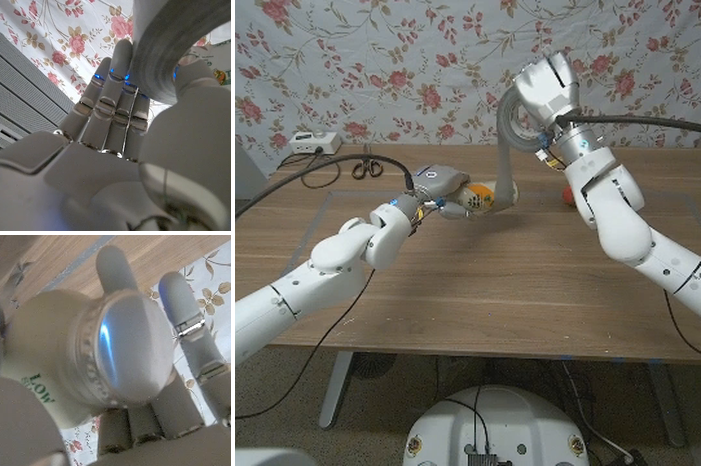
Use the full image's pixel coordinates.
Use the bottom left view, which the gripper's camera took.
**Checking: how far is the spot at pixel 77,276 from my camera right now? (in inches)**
15.3 in

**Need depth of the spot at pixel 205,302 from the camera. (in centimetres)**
50.2 cm

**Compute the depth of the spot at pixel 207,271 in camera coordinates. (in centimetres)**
49.6 cm

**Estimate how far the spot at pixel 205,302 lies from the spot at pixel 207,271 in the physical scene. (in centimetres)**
5.3 cm

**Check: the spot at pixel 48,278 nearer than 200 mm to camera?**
No

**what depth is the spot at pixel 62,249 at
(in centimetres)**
30.7 cm

